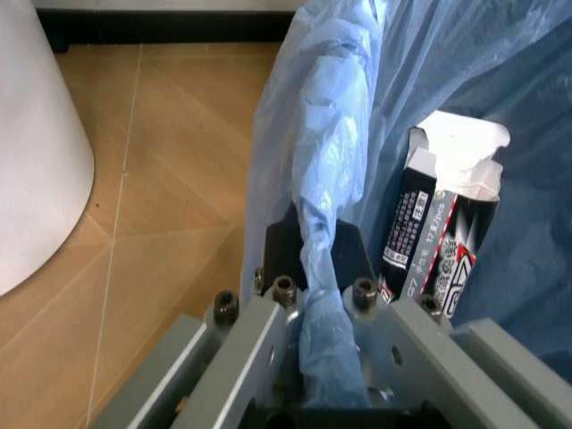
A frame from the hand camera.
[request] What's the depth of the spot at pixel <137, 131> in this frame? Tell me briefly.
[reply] 59.9 cm, roughly.
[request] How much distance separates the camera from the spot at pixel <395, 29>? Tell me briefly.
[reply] Depth: 15.6 cm.
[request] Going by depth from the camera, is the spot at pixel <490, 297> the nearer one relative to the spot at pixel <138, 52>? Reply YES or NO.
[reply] YES.
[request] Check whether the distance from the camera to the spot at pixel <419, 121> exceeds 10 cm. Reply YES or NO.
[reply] YES.
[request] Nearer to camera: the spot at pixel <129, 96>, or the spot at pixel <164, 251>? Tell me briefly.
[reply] The spot at pixel <164, 251> is closer to the camera.
